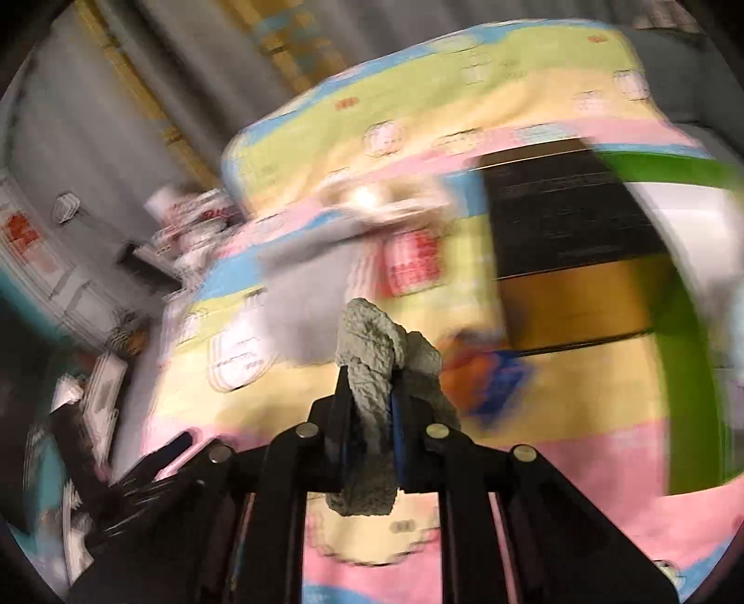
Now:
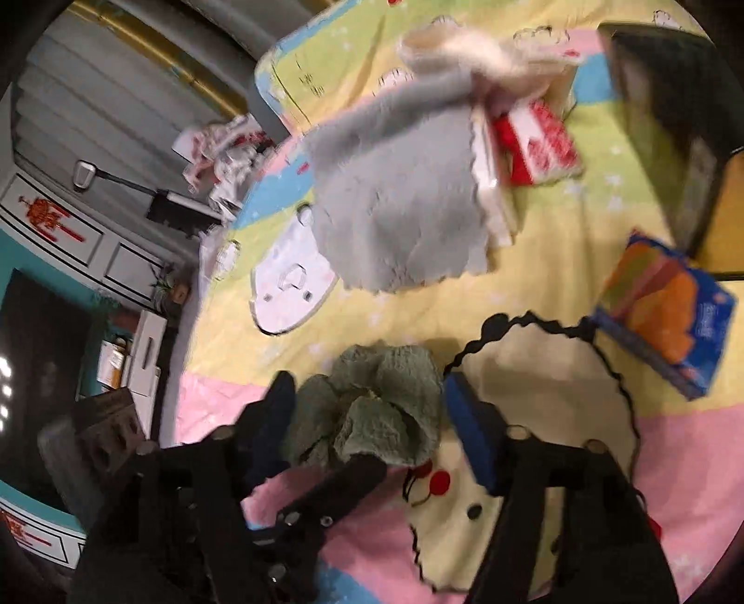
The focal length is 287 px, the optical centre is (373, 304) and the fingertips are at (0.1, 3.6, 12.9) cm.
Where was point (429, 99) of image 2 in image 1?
[334, 239]
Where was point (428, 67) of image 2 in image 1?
[336, 213]
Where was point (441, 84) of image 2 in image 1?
[342, 230]
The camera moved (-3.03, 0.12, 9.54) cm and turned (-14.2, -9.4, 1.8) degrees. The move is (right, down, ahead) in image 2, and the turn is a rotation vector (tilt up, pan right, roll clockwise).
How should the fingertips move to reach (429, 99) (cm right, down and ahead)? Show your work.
Match in image 1: (334, 239)
Lens distortion: too large to triangulate
Depth ≈ 13.9 cm
Right of the camera ≈ 3.4 cm
Down from the camera ≈ -12.5 cm
Offset = (right, down, depth) - fingertips = (3.4, -12.5, 13.9) - (0.1, 3.6, 12.9) = (3.3, -16.1, 1.0) cm
Would closing now pinch that exact spot? no
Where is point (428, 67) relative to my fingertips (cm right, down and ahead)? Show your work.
Match in image 1: (336, 213)
Lens distortion: too large to triangulate
Depth ≈ 12.7 cm
Right of the camera ≈ 3.4 cm
Down from the camera ≈ -14.5 cm
Offset = (right, down, depth) - fingertips = (3.4, -14.5, 12.7) - (0.1, 3.6, 12.9) = (3.3, -18.1, -0.2) cm
Would closing now pinch that exact spot? no
